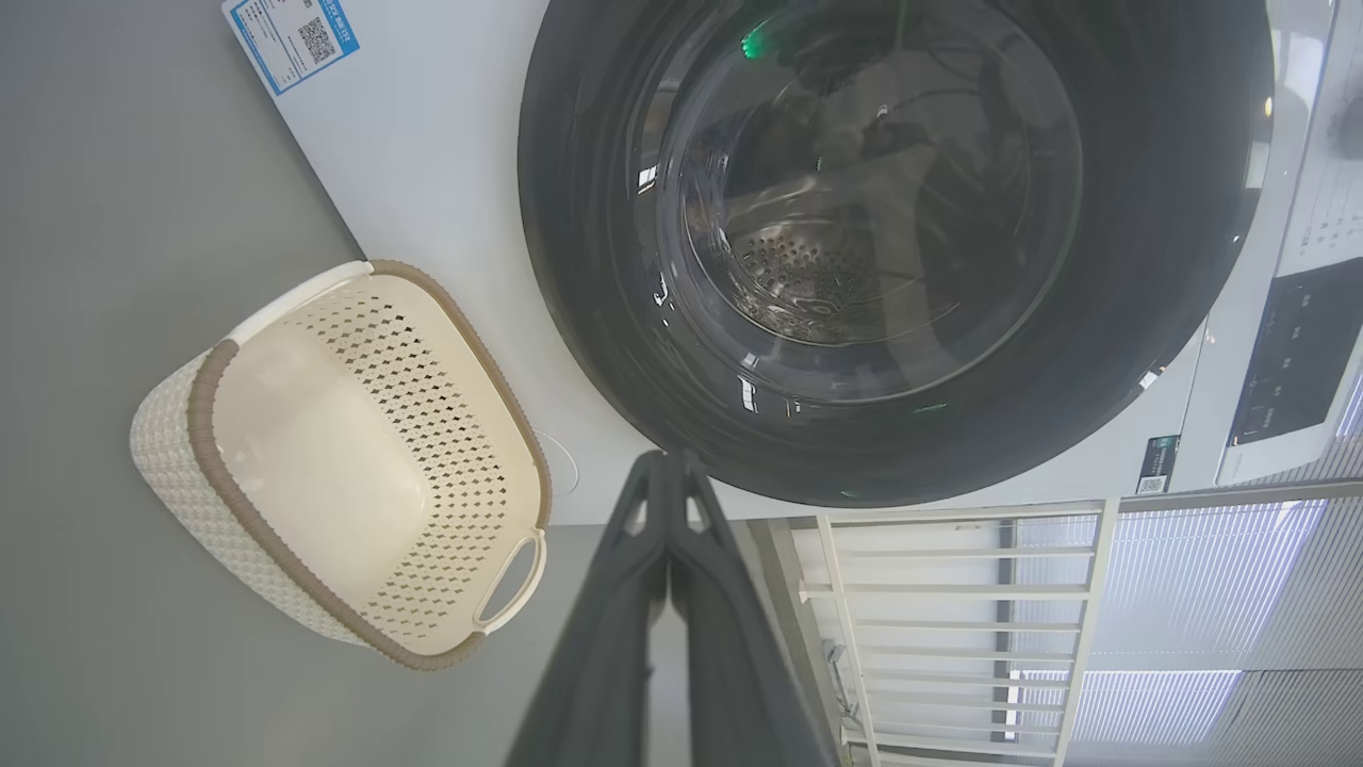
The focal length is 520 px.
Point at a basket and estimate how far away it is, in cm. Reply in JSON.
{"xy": [201, 405], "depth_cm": 24.9}
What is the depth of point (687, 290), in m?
0.43
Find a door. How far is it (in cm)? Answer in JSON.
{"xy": [597, 212], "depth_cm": 36.8}
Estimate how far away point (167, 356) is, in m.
0.35
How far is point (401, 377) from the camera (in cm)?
45.1
